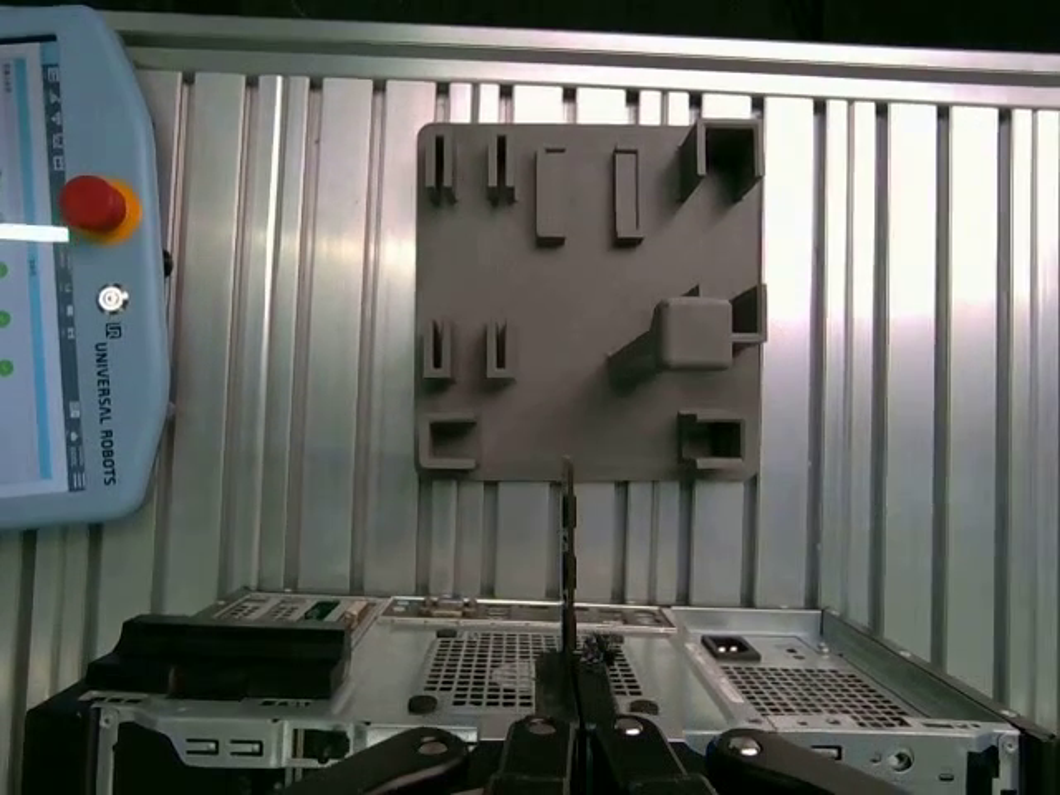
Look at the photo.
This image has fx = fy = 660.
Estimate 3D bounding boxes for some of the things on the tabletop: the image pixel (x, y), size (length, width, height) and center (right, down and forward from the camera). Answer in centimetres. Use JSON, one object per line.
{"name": "gray plastic fixture board", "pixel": [593, 295], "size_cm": [21.3, 20.7, 14.5], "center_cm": [3.8, -6.1, 33.0]}

